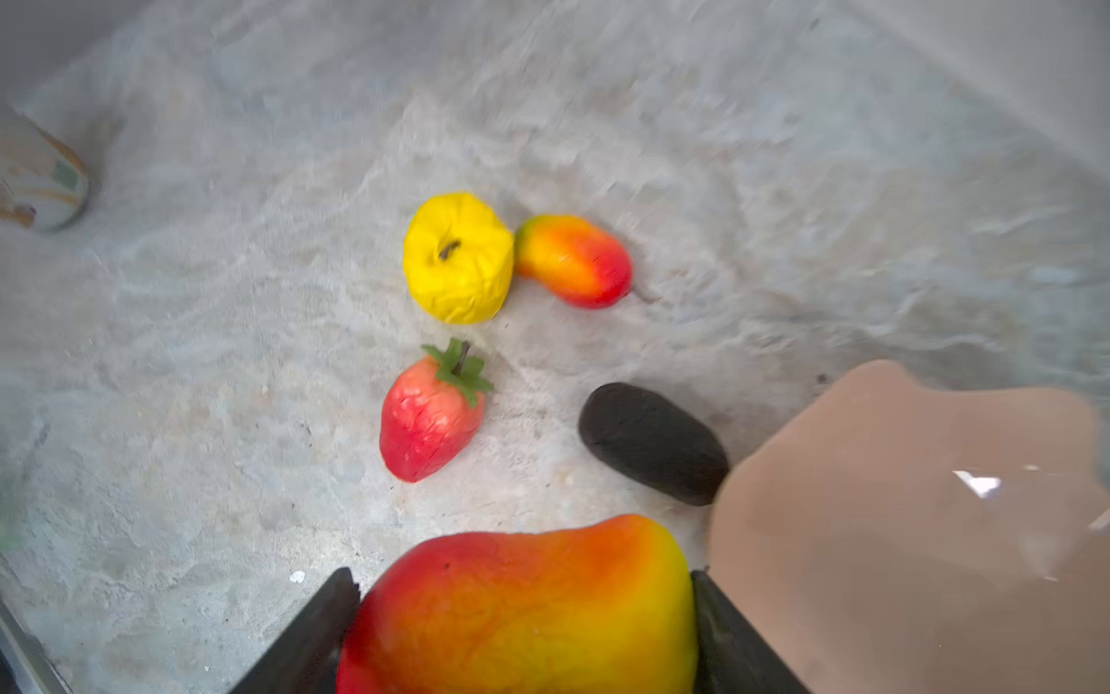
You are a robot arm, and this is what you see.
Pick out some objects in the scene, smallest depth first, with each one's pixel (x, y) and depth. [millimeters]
1. black oval object: [636, 431]; 212 mm
2. red strawberry: [434, 409]; 215 mm

